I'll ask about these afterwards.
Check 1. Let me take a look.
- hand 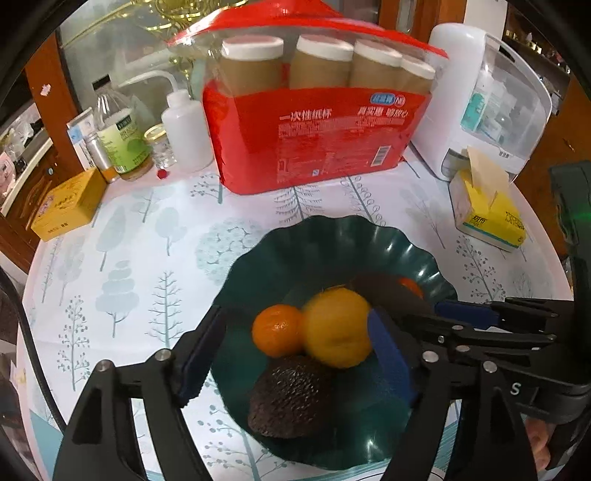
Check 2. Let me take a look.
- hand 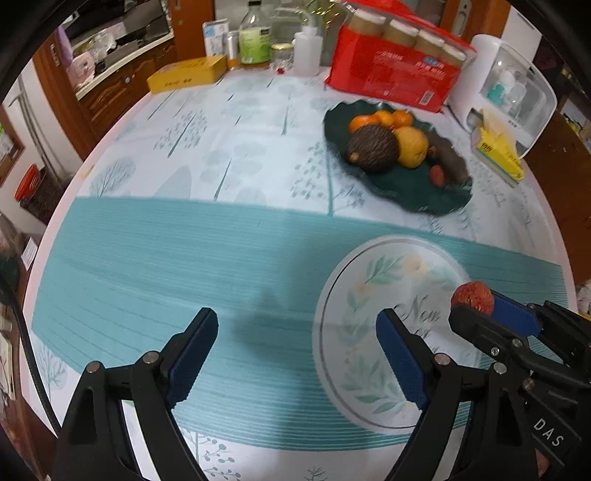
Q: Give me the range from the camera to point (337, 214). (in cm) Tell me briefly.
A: It's roughly 23.8 cm from the lens.
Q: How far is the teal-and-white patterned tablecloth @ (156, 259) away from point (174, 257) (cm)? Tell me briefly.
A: I'd say 2.3 cm.
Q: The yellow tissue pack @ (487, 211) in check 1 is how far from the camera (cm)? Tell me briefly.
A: The depth is 22.8 cm.
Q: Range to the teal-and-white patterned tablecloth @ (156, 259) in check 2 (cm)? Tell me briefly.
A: That's 20.3 cm.
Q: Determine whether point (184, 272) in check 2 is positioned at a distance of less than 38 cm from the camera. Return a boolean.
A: True
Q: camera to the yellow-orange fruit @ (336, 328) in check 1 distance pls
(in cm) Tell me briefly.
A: Somewhere near 13.6 cm.
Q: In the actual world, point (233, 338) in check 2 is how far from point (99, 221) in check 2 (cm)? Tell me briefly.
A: Roughly 24.0 cm.
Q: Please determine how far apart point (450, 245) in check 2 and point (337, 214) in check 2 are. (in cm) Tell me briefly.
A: Approximately 14.8 cm.
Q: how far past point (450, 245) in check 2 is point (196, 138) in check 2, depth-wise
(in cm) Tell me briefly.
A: Estimated 5.6 cm.
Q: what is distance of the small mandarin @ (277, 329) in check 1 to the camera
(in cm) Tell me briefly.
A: 16.0 cm from the camera.
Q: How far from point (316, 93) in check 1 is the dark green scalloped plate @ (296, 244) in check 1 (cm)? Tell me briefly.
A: Around 15.1 cm, point to point.
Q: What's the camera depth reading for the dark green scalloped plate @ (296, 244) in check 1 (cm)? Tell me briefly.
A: 23.0 cm, roughly.
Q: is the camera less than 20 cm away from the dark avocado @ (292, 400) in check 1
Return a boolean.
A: True
